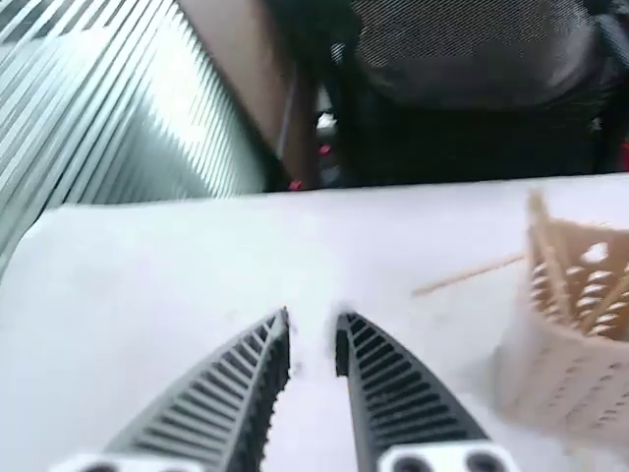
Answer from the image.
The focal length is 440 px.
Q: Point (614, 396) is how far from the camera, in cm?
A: Maybe 25.3 centimetres.
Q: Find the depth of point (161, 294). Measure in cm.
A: Point (161, 294) sits about 46.4 centimetres away.
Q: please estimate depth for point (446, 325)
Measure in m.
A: 0.382 metres or so.
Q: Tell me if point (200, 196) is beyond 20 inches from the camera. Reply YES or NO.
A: YES
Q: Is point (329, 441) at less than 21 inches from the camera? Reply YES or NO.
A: YES
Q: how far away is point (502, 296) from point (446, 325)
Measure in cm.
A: ~5.6 centimetres
